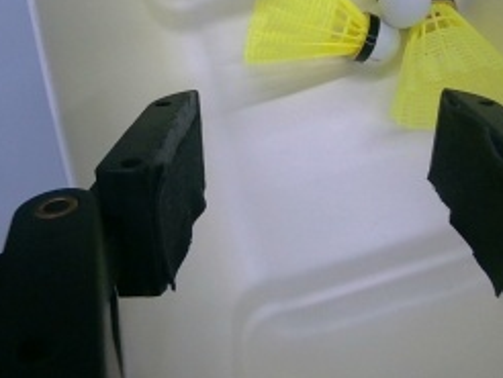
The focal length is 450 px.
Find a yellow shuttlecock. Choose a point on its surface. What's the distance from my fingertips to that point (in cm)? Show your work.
Where the fingertips would meet: pixel (307, 121), depth ≈ 10.8 cm
Yellow shuttlecock: pixel (452, 60), depth ≈ 20.6 cm
Forward = object depth − fingertip depth = 20.6 − 10.8 = 9.8 cm
Right of the fingertips ≈ 7.2 cm
Down from the fingertips ≈ -3.3 cm
Total distance = √(forward² + right² + down²) = √(9.8² + 7.2² + (-3.3)²) = 12.6 cm
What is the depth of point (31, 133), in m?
0.258
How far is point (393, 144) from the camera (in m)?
0.254
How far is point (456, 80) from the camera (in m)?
0.205
